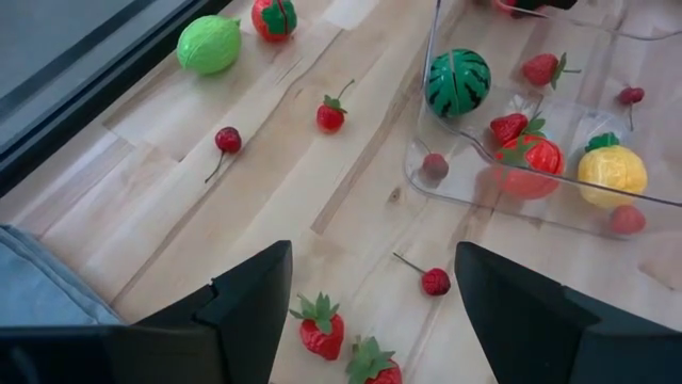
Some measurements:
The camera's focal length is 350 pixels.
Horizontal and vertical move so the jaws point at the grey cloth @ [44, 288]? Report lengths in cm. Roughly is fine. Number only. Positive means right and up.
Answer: (-22, -9)
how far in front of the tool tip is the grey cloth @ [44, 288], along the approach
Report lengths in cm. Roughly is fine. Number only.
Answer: 11
